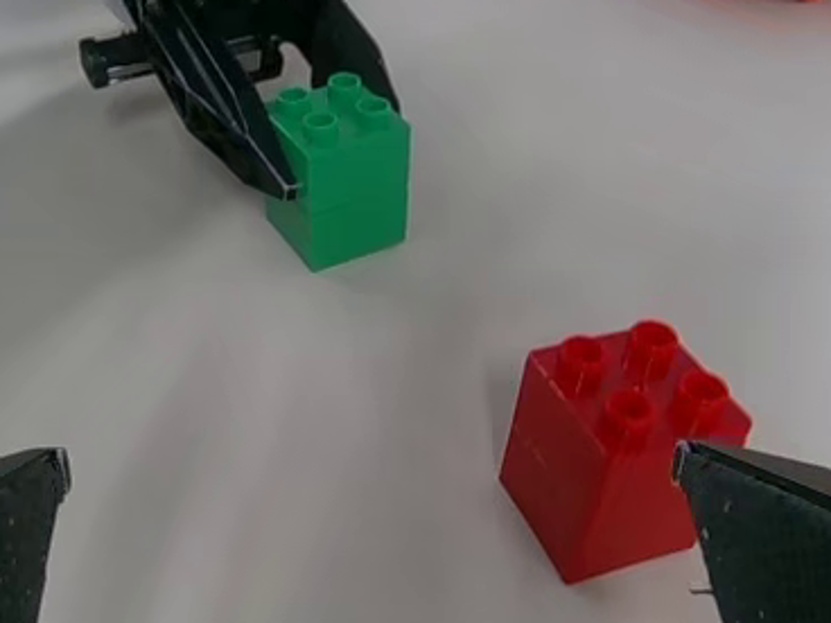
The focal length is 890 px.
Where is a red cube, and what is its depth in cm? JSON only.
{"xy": [606, 409], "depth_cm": 15.8}
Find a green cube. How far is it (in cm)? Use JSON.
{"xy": [344, 138], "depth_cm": 24.0}
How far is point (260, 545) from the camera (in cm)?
19.0
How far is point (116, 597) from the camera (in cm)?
18.2
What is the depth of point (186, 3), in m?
0.262
